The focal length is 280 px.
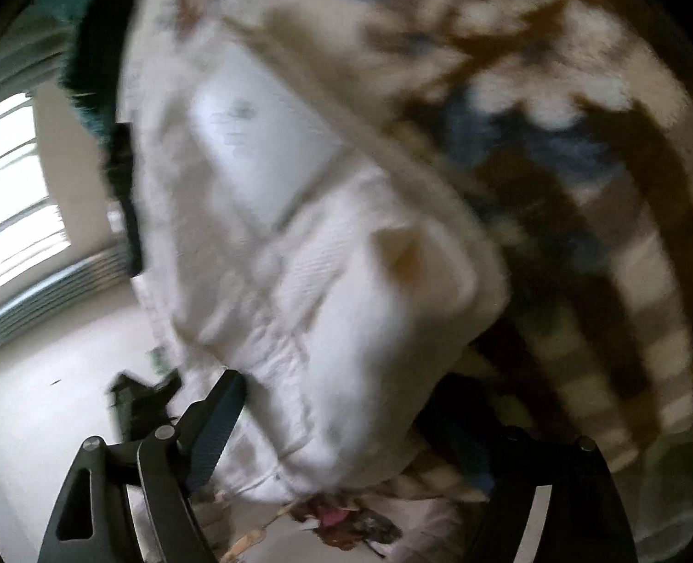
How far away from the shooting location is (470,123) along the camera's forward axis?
0.049 meters

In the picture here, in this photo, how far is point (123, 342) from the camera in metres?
1.688

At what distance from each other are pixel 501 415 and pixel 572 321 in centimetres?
4.0

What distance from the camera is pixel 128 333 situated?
1743 millimetres

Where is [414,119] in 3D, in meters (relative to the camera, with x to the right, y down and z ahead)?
(0.016, -0.038, 0.058)

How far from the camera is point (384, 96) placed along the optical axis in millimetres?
60

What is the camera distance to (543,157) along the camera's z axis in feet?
0.135

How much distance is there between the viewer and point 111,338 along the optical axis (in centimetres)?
164.0

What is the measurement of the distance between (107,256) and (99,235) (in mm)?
180

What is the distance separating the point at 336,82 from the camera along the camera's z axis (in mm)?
64

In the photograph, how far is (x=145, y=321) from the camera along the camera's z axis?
1.877m

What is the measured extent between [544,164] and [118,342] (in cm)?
250.1

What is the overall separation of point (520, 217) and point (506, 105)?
0.024m

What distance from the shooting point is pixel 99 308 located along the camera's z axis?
1.684 meters

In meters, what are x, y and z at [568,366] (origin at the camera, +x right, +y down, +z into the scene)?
(0.055, 0.020, 0.052)

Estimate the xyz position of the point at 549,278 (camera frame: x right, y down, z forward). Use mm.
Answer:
(44, -1, 50)

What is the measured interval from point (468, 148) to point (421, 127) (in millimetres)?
12

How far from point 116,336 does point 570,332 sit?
8.273ft
